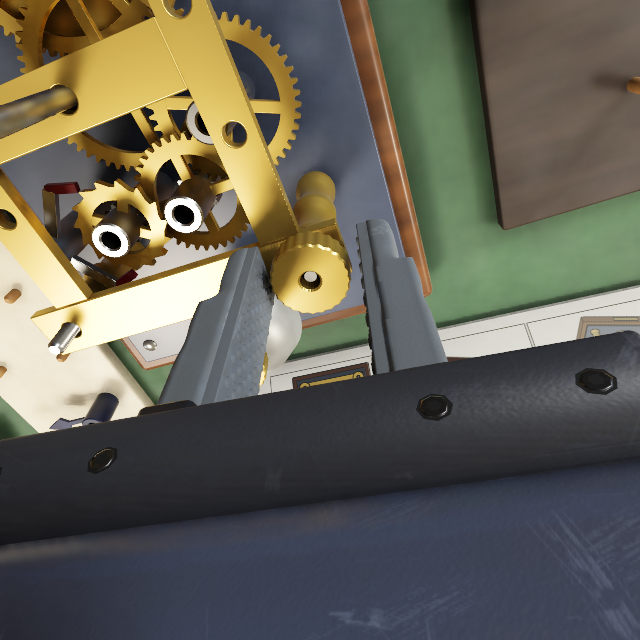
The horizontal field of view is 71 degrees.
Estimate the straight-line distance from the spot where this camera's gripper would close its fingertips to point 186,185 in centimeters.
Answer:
5.2

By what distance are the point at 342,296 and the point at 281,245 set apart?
0.03 m

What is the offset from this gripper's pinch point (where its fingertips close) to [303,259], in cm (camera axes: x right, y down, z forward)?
(-0.3, 0.2, -1.7)

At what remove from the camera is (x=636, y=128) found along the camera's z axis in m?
0.20

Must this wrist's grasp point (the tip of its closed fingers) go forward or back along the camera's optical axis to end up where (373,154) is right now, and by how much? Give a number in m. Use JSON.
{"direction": "forward", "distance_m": 0.043}

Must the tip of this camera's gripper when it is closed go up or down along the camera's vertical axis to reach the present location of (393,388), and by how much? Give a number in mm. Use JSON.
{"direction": "down", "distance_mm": 31}

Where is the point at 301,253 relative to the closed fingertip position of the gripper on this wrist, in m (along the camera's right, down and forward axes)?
(-0.003, 0.000, -0.018)

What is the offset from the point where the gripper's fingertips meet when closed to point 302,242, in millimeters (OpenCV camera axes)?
(-3, -3, -17)

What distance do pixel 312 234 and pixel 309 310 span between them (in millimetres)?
25

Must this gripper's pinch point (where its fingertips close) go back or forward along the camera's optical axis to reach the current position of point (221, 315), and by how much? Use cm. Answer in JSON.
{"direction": "back", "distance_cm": 3.6}

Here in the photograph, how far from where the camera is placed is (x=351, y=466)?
57 millimetres

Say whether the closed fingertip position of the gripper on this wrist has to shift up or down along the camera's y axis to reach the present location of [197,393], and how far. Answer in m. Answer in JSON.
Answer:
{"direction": "down", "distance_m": 0.036}

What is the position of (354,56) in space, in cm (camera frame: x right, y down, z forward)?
(1.4, -10.5, 17.9)

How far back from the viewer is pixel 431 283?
245 mm

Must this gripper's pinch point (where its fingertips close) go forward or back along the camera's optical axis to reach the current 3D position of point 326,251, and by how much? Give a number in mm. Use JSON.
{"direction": "back", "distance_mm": 18}

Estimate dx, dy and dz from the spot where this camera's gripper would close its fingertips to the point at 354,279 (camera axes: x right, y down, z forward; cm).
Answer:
(2.0, 0.0, 8.0)

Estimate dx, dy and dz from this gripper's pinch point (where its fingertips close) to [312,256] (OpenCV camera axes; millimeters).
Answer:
(0, 1, -17)

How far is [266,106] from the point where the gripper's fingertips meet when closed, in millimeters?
56

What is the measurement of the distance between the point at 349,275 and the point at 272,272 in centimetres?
2.4

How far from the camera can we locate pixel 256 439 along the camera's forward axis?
0.07 meters
